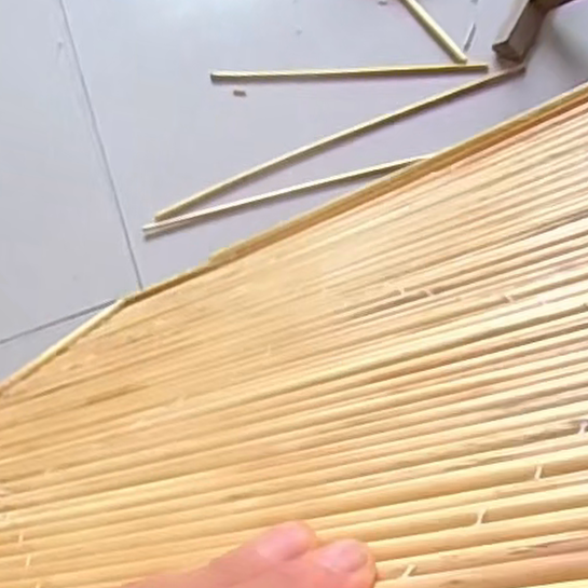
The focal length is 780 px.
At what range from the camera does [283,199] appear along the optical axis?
81.9cm

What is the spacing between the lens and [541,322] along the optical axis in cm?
25.6

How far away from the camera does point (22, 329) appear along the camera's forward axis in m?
0.841

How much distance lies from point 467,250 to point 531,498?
192 millimetres

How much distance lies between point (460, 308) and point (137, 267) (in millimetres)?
593

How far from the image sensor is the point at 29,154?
90.4 cm

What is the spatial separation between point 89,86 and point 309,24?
263mm

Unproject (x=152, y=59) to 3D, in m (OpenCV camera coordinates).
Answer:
(-0.163, -0.268, 0.937)

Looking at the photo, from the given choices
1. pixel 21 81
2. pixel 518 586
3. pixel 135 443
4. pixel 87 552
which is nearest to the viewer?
pixel 518 586

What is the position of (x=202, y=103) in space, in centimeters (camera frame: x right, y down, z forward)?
(-10.2, -21.2, 90.4)

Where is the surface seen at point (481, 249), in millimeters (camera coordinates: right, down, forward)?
(84, -19, 347)

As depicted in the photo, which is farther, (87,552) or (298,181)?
(298,181)

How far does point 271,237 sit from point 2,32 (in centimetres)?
57.9

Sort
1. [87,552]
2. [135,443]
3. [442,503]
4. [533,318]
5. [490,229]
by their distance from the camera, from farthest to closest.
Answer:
1. [490,229]
2. [135,443]
3. [533,318]
4. [87,552]
5. [442,503]

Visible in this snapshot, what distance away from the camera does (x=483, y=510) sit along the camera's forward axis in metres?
0.176

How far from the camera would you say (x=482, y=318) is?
27.9 centimetres

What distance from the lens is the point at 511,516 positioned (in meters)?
0.172

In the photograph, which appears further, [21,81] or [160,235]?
[21,81]

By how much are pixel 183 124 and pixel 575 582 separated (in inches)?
31.73

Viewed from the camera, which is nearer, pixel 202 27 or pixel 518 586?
pixel 518 586

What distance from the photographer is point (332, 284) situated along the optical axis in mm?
397

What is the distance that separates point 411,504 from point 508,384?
0.189 ft

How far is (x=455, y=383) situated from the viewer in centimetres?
24.1
